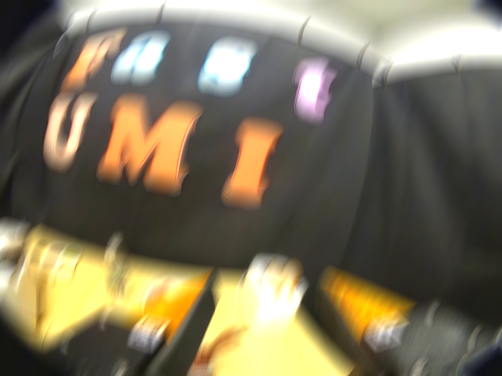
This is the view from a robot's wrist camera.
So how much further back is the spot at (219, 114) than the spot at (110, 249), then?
Roughly 34 centimeters.

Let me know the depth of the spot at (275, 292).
Roughly 48 centimeters.

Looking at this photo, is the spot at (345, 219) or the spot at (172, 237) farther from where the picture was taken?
The spot at (345, 219).

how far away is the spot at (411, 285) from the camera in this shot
Roughly 55 centimeters.

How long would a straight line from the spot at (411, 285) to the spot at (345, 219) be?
Roughly 52 centimeters.

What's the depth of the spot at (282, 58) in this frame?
Roughly 81 centimeters.

